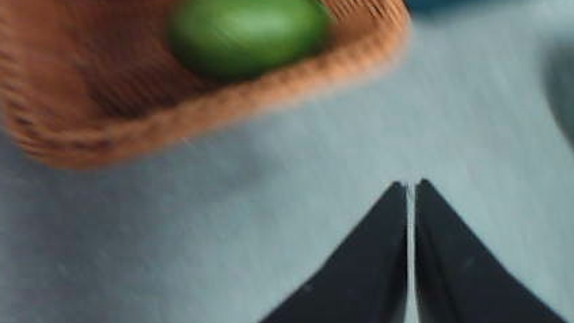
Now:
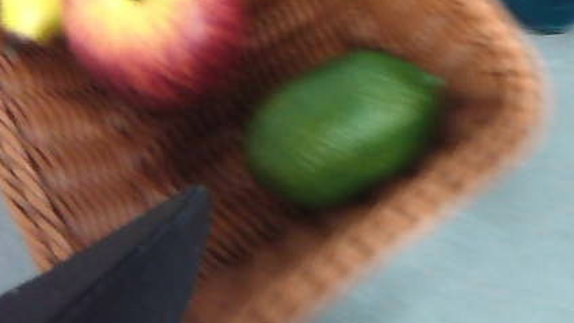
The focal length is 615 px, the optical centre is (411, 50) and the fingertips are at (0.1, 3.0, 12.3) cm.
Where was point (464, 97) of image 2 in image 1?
[347, 27]
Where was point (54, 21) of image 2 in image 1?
out of view
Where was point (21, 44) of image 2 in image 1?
out of view
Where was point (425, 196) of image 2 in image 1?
[305, 74]
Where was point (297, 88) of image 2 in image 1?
out of view
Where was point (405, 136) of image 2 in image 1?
[298, 36]
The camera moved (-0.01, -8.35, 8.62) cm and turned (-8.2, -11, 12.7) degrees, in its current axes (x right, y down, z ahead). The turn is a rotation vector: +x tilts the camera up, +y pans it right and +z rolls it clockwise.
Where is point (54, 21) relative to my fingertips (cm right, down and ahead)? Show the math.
Same point in image 1: out of view, so can't triangulate
Depth ≈ 27.3 cm
Right of the camera = (x - centre x) * depth / focal length = (54 - 411) * 27.3 / 615 = -15.8 cm
Down from the camera = (y - centre y) * depth / focal length = (21 - 50) * 27.3 / 615 = -1.3 cm
Offset = (right, down, depth) - fingertips = (-15.8, -1.3, 27.3) - (0.1, 3.0, 12.3) = (-15.9, -4.3, 15.0) cm
Between the fingers? no
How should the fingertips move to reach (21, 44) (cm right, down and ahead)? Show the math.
Same point in image 1: out of view, so can't triangulate
Depth ≈ 26.8 cm
Right of the camera = (x - centre x) * depth / focal length = (21 - 411) * 26.8 / 615 = -17.0 cm
Down from the camera = (y - centre y) * depth / focal length = (44 - 50) * 26.8 / 615 = -0.3 cm
Offset = (right, down, depth) - fingertips = (-17.0, -0.3, 26.8) - (0.1, 3.0, 12.3) = (-17.1, -3.3, 14.5) cm
Between the fingers? no
